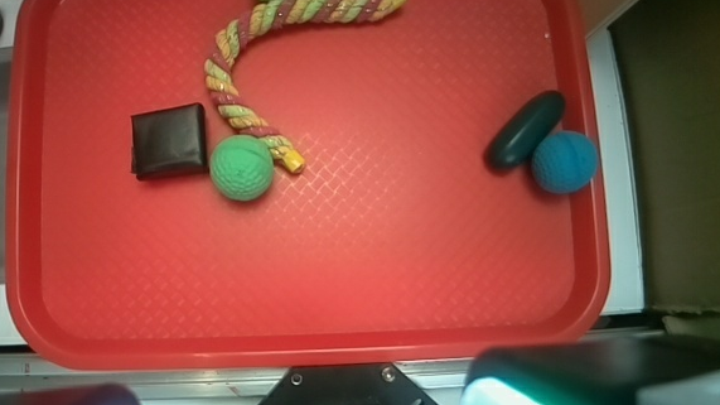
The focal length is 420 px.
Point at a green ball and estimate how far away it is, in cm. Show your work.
Location: (242, 168)
Endpoints: (242, 135), (242, 201)
Apparent size = 201 - 135 = 66 px
Actual size ≈ 4.1 cm
Distance = focal length × actual size / apparent size = 420 × 4.1 / 66 = 26.1 cm
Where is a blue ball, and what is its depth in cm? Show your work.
Location: (563, 163)
Endpoints: (531, 162), (598, 162)
Apparent size = 598 - 531 = 67 px
Actual size ≈ 4.3 cm
Distance = focal length × actual size / apparent size = 420 × 4.3 / 67 = 27.0 cm
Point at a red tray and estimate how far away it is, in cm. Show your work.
Location: (309, 319)
Endpoints: (308, 25), (308, 363)
Apparent size = 363 - 25 = 338 px
Actual size ≈ 23.7 cm
Distance = focal length × actual size / apparent size = 420 × 23.7 / 338 = 29.4 cm
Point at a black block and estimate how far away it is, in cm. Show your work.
Location: (169, 140)
Endpoints: (132, 145), (205, 137)
Apparent size = √((205 - 132)² + (145 - 137)²) = 73 px
Actual size ≈ 4.8 cm
Distance = focal length × actual size / apparent size = 420 × 4.8 / 73 = 27.6 cm
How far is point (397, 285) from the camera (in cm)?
28.7
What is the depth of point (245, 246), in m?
0.284
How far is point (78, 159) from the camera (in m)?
0.282
